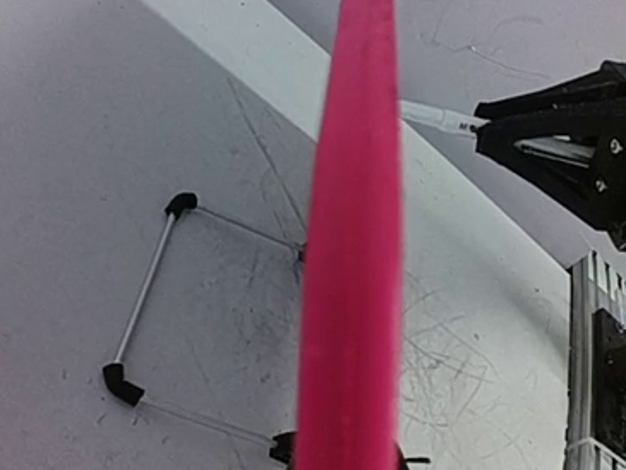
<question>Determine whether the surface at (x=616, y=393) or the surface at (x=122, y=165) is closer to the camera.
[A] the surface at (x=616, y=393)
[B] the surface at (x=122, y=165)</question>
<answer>B</answer>
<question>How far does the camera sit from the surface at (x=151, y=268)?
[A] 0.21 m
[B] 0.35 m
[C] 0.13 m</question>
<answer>B</answer>
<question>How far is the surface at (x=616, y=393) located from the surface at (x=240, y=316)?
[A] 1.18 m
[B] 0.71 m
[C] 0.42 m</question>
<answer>C</answer>
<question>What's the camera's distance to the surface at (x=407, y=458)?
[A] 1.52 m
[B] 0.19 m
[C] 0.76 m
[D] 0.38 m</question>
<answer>D</answer>
